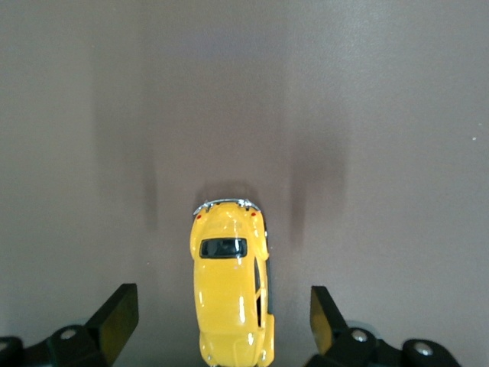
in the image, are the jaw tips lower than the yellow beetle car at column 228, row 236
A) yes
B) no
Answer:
A)
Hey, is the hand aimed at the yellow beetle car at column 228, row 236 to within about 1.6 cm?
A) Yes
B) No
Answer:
B)
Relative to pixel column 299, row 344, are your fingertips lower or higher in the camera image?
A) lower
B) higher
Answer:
B)
